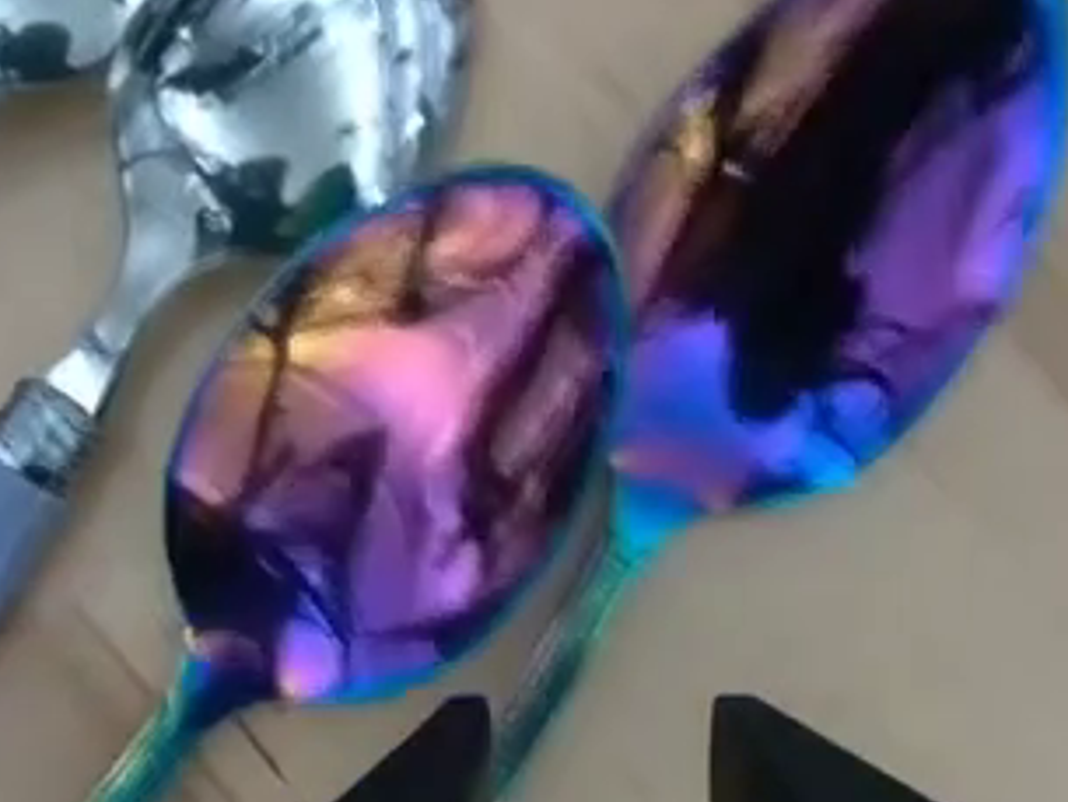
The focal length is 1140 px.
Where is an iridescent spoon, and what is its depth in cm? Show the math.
Pixel: (849, 162)
Edges: (623, 252), (882, 449)
Size in the image = √((882 - 623)² + (449 - 252)²) = 325 px
Actual size ≈ 3.5 cm
Depth = focal length · actual size / size in the image = 1140 · 3.5 / 325 = 12.3 cm
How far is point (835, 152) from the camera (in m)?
0.115
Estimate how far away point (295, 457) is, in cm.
11.7
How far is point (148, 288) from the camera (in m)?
0.131
